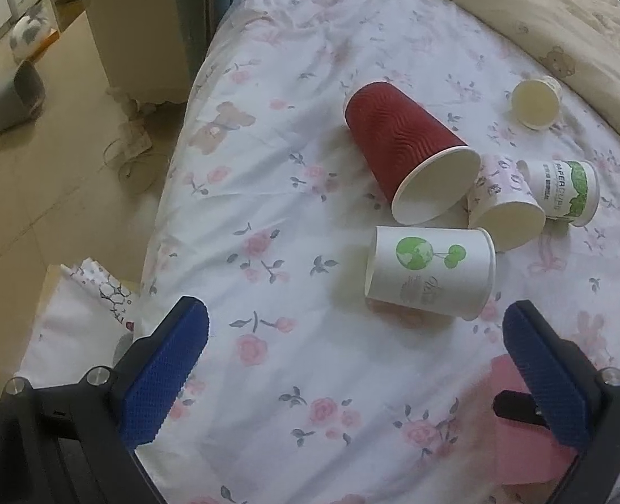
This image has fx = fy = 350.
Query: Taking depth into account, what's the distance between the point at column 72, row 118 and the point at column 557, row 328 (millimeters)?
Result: The distance is about 1402 millimeters.
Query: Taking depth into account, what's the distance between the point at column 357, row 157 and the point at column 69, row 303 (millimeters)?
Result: The distance is about 571 millimeters.
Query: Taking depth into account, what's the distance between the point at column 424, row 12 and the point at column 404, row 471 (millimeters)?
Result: The distance is about 634 millimeters.
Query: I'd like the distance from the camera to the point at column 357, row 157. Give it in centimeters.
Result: Close to 32.1 centimeters.
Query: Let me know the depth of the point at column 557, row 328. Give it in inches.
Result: That's 10.2 inches.
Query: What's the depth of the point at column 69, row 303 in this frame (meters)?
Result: Its depth is about 0.532 meters.
